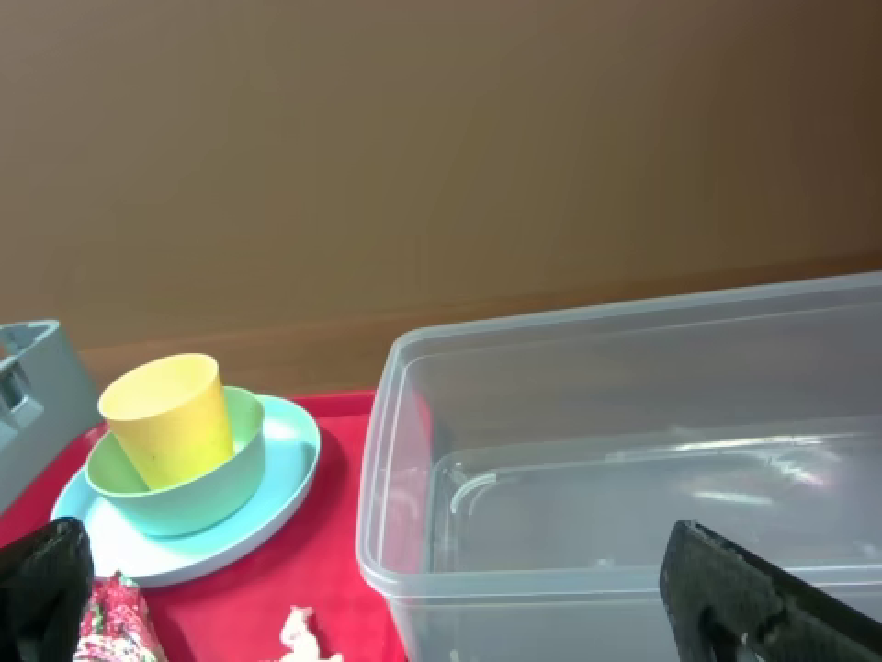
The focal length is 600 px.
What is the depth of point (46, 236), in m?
0.654
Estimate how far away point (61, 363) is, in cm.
49.2
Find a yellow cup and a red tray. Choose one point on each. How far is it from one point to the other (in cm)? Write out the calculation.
Yellow cup: at (164, 407), depth ≈ 35.2 cm
Red tray: at (221, 613), depth ≈ 31.7 cm
Offset across the image ≈ 11.4 cm
Depth offset = 35.2 - 31.7 = 3.5 cm
Straight-line distance = √(offset across the image² + depth offset²) = √(11.4² + 3.5²) = 11.9 cm
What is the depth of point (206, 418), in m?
0.358
